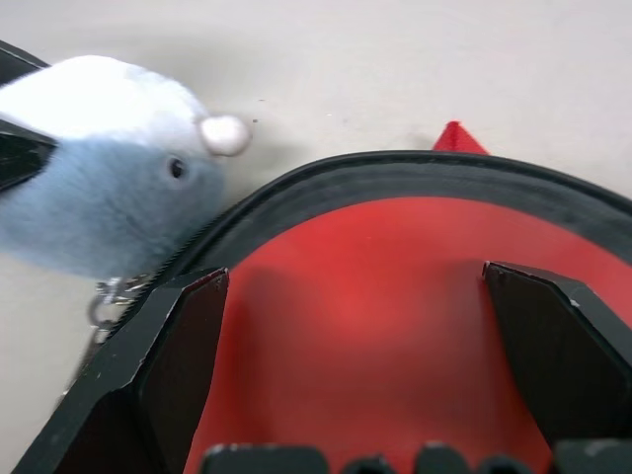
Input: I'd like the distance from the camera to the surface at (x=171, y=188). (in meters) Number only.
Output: 0.119
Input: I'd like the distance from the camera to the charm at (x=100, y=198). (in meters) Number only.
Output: 0.104
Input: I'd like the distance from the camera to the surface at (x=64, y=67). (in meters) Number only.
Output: 0.109
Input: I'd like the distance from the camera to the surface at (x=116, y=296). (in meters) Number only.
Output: 0.126
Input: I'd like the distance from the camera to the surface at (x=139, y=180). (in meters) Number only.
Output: 0.111
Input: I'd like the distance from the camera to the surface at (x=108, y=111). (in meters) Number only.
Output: 0.106
